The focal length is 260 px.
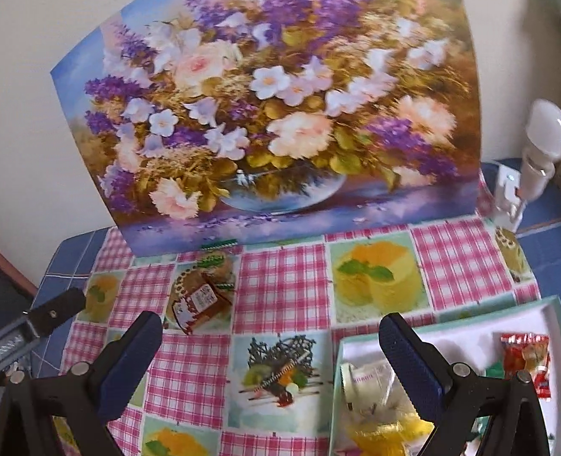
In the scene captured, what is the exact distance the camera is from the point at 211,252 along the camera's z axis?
0.38 metres

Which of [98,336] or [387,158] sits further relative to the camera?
[98,336]

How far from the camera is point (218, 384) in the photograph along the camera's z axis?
0.873 ft

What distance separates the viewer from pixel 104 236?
55.0 centimetres

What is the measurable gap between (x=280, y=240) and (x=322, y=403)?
0.23 m

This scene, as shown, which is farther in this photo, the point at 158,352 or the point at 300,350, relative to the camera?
the point at 158,352

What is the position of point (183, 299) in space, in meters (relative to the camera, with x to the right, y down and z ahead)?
(-0.132, 0.098, 0.331)

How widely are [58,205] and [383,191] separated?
2.614ft

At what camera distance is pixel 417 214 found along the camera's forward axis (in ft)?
1.09

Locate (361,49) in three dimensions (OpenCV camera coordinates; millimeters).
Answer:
(90, -196, 227)

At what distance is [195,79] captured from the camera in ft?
0.87

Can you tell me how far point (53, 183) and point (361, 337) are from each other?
766 millimetres

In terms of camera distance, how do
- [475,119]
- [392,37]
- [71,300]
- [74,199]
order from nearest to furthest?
[71,300] < [392,37] < [475,119] < [74,199]

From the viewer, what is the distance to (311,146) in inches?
11.87

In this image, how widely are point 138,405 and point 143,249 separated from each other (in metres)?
0.28

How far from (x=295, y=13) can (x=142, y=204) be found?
13.88 inches

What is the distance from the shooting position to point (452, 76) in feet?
0.72

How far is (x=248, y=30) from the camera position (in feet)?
0.75

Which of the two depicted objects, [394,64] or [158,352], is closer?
[394,64]

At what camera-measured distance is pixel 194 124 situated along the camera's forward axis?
0.30m

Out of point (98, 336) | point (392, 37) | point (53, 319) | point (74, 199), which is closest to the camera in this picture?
point (53, 319)

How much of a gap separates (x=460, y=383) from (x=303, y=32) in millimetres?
311

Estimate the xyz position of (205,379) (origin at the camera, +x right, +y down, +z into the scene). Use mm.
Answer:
(-92, 187, 274)
